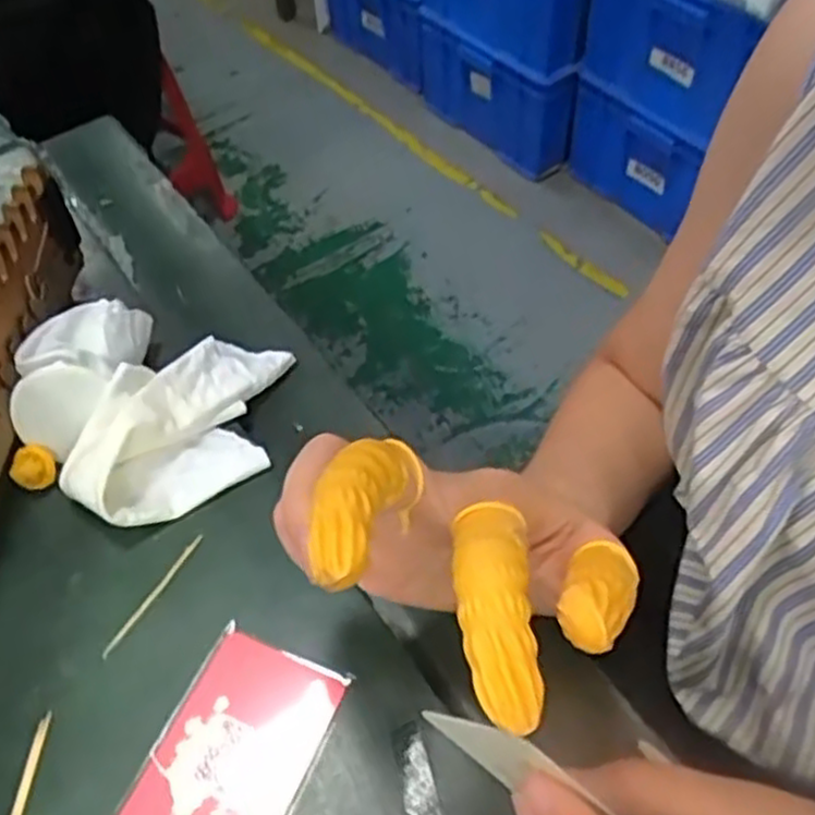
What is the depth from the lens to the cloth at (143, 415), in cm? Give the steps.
Opposite edges: (14, 361), (295, 361)
Physical span parallel to the image plane ≈ 13.1 cm
Span in pixels = 295 - 14 = 281 px
Focal length ≈ 810 px
Distance from the camera = focal length · physical span / span in pixels = 810 · 13.1 / 281 = 37.8 cm
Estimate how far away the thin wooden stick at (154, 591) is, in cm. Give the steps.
Opposite edges: (202, 535), (102, 659)
Physical span parallel to the image plane ≈ 6.7 cm
Span in pixels = √((202 - 102)² + (659 - 535)²) = 159 px
Distance from the camera = focal length · physical span / span in pixels = 810 · 6.7 / 159 = 34.1 cm
